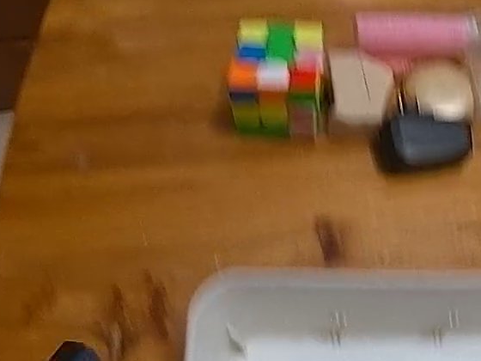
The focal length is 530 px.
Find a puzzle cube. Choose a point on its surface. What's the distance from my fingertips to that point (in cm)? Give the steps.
Where the fingertips would meet: at (317, 333), depth ~ 13.1 cm
Puzzle cube: at (276, 69), depth ~ 30.8 cm
Forward = object depth - fingertip depth = 30.8 - 13.1 = 17.7 cm
Right of the fingertips ~ -2.5 cm
Down from the fingertips ~ -11.0 cm
Straight-line distance = sqrt(forward**2 + right**2 + down**2) = sqrt(17.7**2 + (-2.5)**2 + (-11.0)**2) = 21.0 cm
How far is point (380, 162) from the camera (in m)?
0.345
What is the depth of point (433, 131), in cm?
32.8
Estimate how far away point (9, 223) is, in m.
0.313
